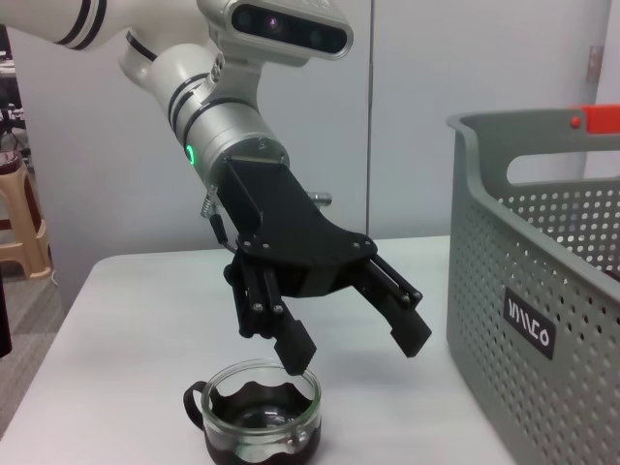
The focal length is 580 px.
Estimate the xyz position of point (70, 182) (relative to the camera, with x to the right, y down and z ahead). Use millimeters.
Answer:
(-284, -62, 685)

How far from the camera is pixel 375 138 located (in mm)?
699

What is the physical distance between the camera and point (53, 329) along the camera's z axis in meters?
2.010

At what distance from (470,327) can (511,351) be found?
0.065 metres

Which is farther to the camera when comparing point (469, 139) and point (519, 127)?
point (519, 127)

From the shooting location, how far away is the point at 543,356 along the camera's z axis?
1.050 feet

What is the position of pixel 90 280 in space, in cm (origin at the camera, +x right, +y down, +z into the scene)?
(-24.2, 4.8, 63.5)

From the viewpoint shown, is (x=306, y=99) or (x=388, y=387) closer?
(x=388, y=387)

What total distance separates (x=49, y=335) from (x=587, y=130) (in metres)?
1.906

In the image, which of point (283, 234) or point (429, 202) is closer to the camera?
point (283, 234)

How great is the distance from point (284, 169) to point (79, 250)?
1.388 feet

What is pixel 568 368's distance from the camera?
0.299 m

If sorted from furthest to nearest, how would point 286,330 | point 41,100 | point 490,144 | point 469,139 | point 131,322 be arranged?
point 41,100, point 131,322, point 490,144, point 469,139, point 286,330

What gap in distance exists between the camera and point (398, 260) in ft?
2.174

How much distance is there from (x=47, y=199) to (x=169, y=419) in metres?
0.383

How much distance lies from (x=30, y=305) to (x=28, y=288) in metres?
0.156

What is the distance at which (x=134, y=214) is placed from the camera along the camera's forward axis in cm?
70.6

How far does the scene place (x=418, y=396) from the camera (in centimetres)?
43.6

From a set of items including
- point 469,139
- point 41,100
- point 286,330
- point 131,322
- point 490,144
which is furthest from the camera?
point 41,100

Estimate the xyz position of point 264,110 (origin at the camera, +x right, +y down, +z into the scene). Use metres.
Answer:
(-0.059, -0.143, 0.674)

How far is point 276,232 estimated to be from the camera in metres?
0.339

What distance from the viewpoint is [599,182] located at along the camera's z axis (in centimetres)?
51.0

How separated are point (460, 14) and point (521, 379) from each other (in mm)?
454
